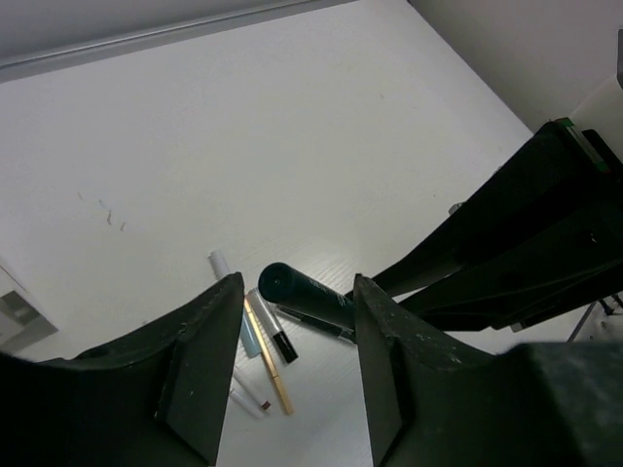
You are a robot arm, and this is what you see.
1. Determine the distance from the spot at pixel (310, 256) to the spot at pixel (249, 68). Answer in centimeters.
around 31.9cm
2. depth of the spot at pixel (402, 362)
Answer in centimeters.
around 7.1cm
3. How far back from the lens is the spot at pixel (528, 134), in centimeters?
around 76.0cm
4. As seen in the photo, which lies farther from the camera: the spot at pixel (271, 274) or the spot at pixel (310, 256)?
the spot at pixel (310, 256)
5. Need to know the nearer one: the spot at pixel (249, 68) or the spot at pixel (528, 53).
the spot at pixel (249, 68)
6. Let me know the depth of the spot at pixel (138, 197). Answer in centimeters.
around 44.1cm
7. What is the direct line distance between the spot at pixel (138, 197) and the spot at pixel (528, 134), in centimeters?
around 72.6cm
